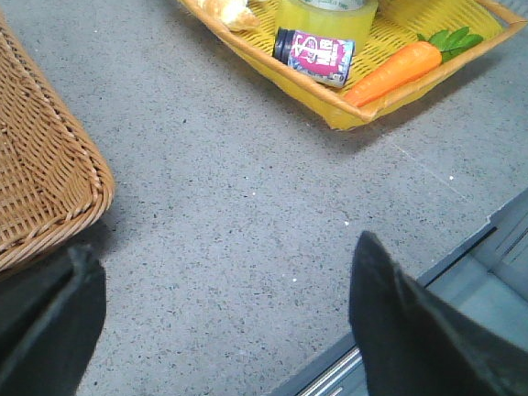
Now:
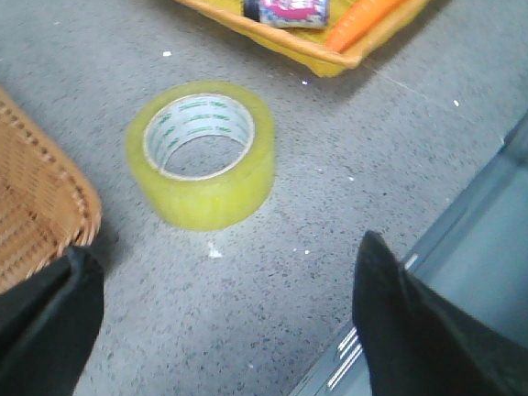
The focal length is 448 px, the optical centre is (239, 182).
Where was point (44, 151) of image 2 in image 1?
[69, 130]
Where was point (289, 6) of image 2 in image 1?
[314, 61]
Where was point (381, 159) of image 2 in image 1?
[376, 210]
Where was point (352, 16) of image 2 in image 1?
[369, 82]
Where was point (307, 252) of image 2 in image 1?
[295, 280]
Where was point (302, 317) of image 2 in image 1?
[280, 339]
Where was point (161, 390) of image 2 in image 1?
[129, 381]
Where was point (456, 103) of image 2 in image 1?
[450, 177]
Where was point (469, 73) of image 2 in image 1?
[465, 155]
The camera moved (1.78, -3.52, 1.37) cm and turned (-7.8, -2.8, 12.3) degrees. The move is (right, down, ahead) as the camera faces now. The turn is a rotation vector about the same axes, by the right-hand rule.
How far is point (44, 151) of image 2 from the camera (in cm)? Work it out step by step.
In image 1: (69, 130)
Lens distortion: small
Without the rotation = (69, 130) rotated by (7.8, 2.8, -12.3) degrees = (77, 104)
Shift in y = 104 - 151 = -47 px
Pixels from centre = 104 - 182 = -78 px
Depth = (focal length * move down - pixels from centre * move ahead) / shift = (448 * (-3.52) - (-78) * 1.37) / (-47) = (-1576.96 - (-106.86)) / (-47) = -1470.1 / (-47) = 31.3 cm
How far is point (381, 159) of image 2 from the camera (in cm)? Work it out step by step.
In image 1: (376, 210)
Lens distortion: small
Without the rotation = (376, 210) rotated by (7.8, 2.8, -12.3) degrees = (397, 116)
Shift in y = 116 - 159 = -43 px
Pixels from centre = 116 - 182 = -66 px
Depth = (focal length * move down - pixels from centre * move ahead) / shift = (448 * (-3.52) - (-66) * 1.37) / (-43) = (-1576.96 - (-90.42)) / (-43) = -1486.54 / (-43) = 34.6 cm
